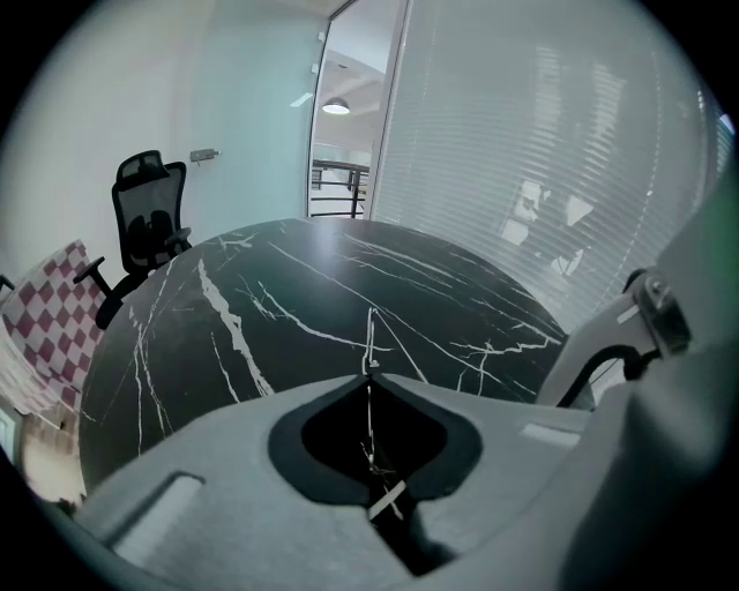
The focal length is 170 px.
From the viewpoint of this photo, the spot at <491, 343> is 0.203 metres away.
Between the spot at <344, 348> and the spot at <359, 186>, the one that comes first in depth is the spot at <344, 348>.
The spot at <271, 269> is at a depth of 0.267 metres.
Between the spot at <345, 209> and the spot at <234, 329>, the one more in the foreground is the spot at <234, 329>.
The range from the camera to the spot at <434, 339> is 0.198 metres.
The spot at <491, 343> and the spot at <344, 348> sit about 0.193 metres from each other.
